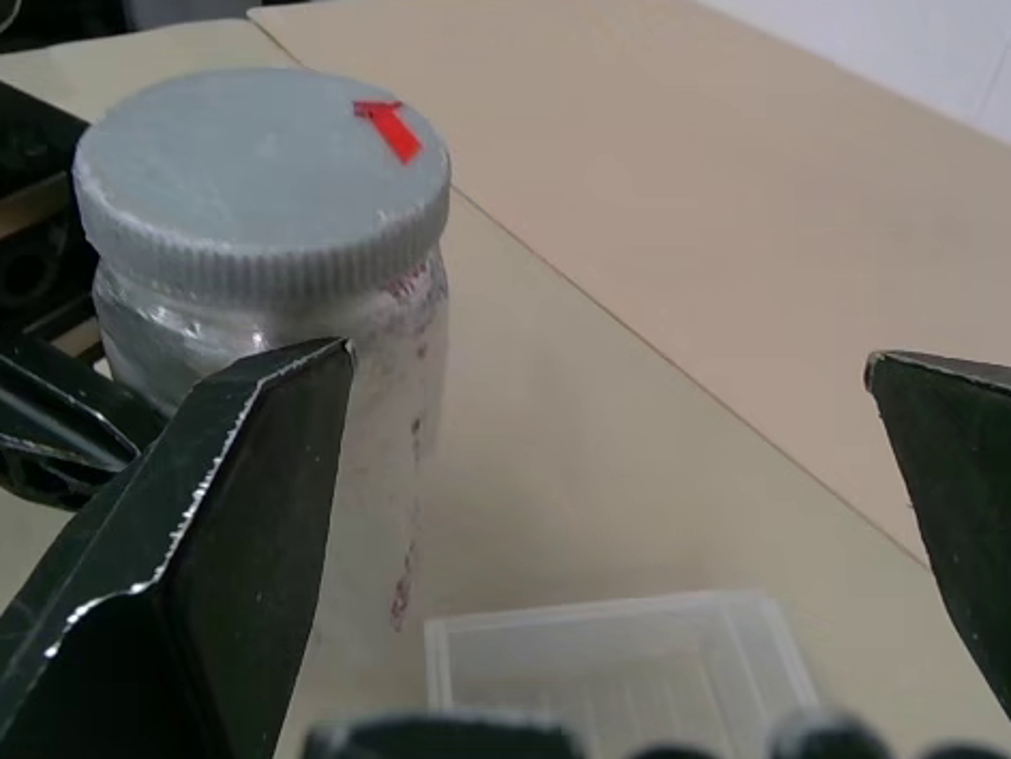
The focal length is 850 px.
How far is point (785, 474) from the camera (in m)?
0.33
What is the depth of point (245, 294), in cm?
10.5
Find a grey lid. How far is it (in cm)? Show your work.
Pixel: (230, 187)
Endpoints: (78, 186), (448, 186)
Apparent size = 448 − 78 = 370 px
True size ≈ 4.8 cm
Distance = focal length × true size ÷ apparent size = 850 × 4.8 ÷ 370 = 11.0 cm
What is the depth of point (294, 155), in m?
0.12
